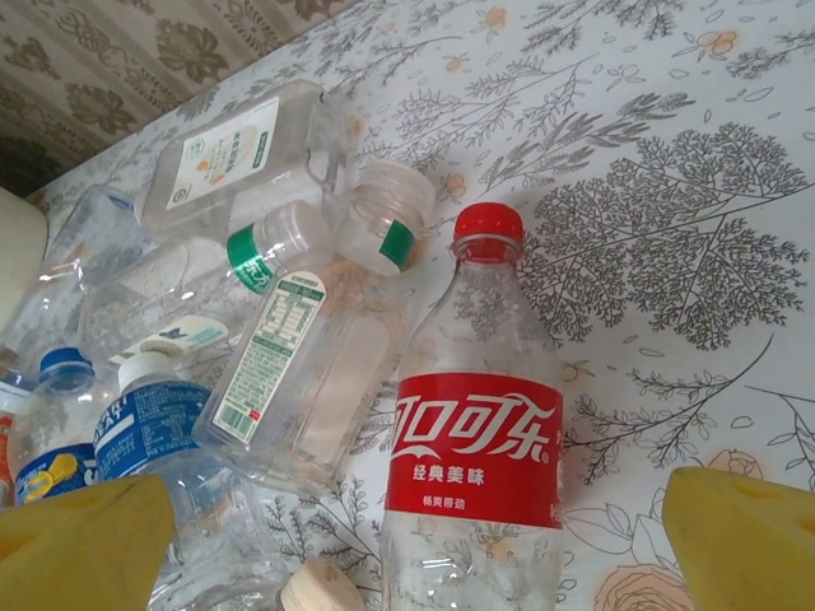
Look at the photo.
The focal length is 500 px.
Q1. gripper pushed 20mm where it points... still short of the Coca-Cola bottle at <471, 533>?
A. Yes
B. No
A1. A

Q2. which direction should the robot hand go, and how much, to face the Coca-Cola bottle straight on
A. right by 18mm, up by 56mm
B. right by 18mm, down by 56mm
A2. B

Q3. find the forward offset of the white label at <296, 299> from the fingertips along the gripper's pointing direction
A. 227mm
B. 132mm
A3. B

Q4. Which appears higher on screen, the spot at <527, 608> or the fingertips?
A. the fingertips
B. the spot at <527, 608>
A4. A

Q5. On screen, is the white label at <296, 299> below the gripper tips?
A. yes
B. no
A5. B

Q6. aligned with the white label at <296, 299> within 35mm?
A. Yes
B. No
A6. B

